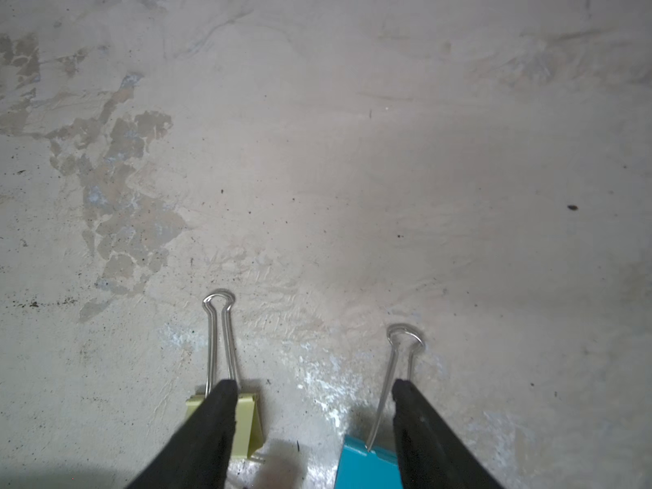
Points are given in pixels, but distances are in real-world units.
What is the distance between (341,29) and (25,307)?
342 millimetres

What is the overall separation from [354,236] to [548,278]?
11.8cm

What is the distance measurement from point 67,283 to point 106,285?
1.59 inches

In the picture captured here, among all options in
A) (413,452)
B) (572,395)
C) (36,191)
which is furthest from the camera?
(36,191)

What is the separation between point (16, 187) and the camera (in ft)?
0.80

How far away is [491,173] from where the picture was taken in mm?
183

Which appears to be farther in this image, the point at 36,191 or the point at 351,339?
the point at 36,191

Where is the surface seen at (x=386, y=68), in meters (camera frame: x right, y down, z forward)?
(0.043, -0.120, 0.201)

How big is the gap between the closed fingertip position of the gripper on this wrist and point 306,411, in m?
0.10

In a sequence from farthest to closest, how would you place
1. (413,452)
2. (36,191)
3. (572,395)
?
(36,191), (572,395), (413,452)

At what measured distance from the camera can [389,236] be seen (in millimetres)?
188

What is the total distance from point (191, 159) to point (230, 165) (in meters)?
0.04

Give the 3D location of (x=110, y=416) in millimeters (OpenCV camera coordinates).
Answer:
(-165, 123, 203)

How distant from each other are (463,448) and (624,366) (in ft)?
0.53

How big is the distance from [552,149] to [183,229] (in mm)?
261

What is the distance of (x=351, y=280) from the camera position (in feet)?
0.62

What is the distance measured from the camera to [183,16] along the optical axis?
0.24 metres

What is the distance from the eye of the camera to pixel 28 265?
0.23m

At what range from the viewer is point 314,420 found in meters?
0.18

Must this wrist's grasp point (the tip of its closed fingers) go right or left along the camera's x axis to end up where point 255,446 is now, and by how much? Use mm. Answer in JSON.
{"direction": "left", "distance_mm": 41}

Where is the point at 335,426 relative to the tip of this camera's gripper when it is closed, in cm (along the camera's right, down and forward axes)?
(0.9, 6.0, 8.3)

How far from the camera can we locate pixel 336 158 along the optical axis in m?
0.20

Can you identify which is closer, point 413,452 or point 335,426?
point 413,452

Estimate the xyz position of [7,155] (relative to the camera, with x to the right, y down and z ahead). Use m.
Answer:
(-0.308, -0.080, 0.251)

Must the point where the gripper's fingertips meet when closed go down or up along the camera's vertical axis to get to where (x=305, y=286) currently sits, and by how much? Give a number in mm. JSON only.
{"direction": "up", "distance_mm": 23}

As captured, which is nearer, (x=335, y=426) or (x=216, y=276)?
(x=335, y=426)

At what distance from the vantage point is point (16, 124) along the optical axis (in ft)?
0.83
